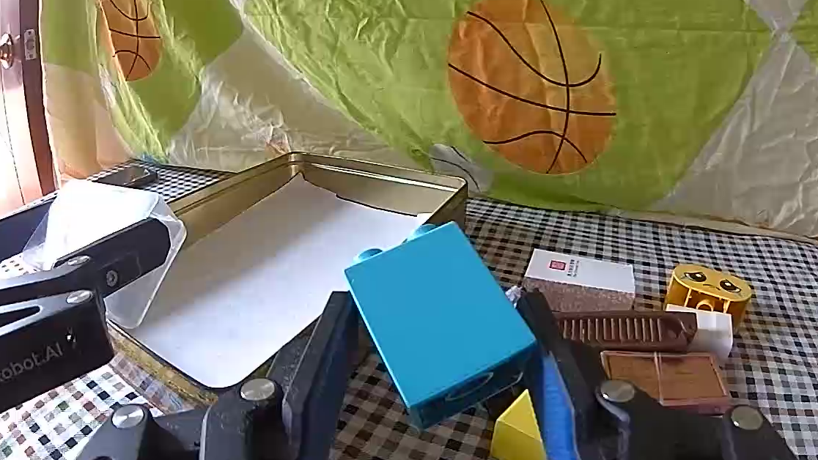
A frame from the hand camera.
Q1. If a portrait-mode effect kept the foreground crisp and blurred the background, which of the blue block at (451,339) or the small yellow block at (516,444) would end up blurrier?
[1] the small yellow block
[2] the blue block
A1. [1] the small yellow block

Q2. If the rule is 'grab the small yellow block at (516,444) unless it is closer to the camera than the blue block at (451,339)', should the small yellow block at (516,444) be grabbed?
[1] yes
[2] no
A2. [1] yes

